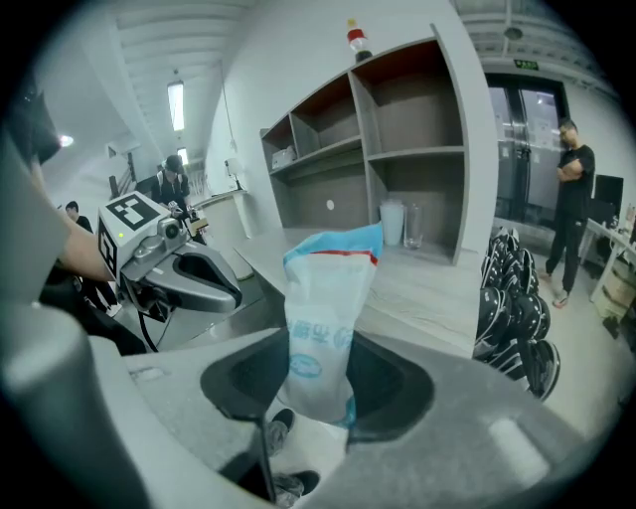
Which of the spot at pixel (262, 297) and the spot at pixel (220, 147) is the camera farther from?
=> Of the spot at pixel (262, 297) and the spot at pixel (220, 147), the one sitting further away is the spot at pixel (220, 147).
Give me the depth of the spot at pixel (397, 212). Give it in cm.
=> The depth at the spot at pixel (397, 212) is 41.7 centimetres.
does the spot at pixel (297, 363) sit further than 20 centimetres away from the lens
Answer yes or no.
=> No
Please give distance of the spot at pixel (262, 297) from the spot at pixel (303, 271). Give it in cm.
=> The distance separating the spot at pixel (262, 297) and the spot at pixel (303, 271) is roughly 103.7 centimetres.
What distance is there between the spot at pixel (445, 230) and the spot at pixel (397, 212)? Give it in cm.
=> Going straight from the spot at pixel (445, 230) to the spot at pixel (397, 212) covers 17.2 centimetres.
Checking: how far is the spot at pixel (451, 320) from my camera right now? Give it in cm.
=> Looking through the camera, the spot at pixel (451, 320) is about 19.3 centimetres away.
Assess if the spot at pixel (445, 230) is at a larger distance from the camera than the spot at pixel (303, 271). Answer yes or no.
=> Yes
